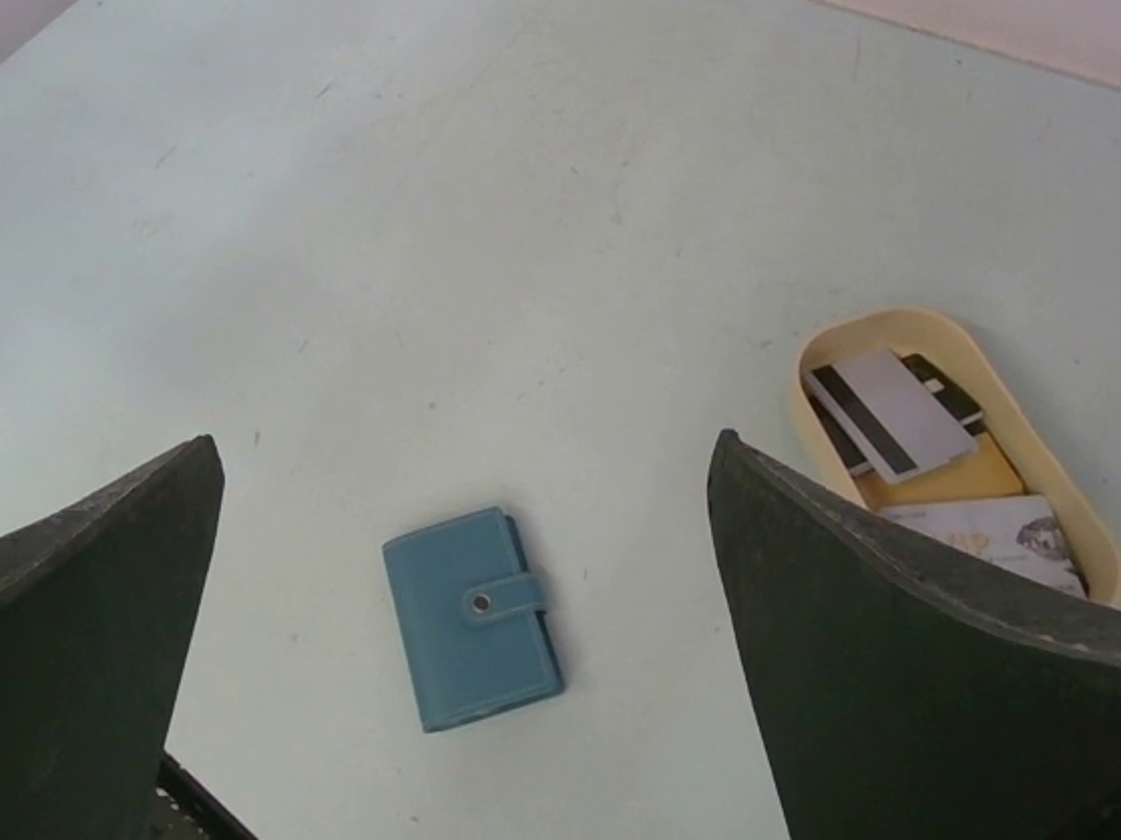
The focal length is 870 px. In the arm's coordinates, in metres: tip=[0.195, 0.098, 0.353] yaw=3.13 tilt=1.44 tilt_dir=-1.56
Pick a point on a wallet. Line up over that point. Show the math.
Wallet: at (467, 587)
Going straight down, the gripper lands at: (572, 737)
Gap right in the picture: about -0.051 m
Gap up in the picture: about 0.072 m
Picture right, in the arm's axes = (cos(yaw), sin(yaw)) = (cos(3.13), sin(3.13)) = (-1.000, 0.012)
Picture up, in the arm's axes = (-sin(yaw), cos(yaw)) = (-0.012, -1.000)
Move = gap right * picture right + gap up * picture up = -0.051 * (-1.000, 0.012) + 0.072 * (-0.012, -1.000) = (0.050, -0.073) m
Goal = tip + move = (0.195, 0.098) + (0.050, -0.073) = (0.245, 0.025) m
Distance to move = sqrt(0.050^2 + (-0.073)^2) = 0.088 m
Lined up already (within 0.02 m)? 0.088 >= 0.02, so no
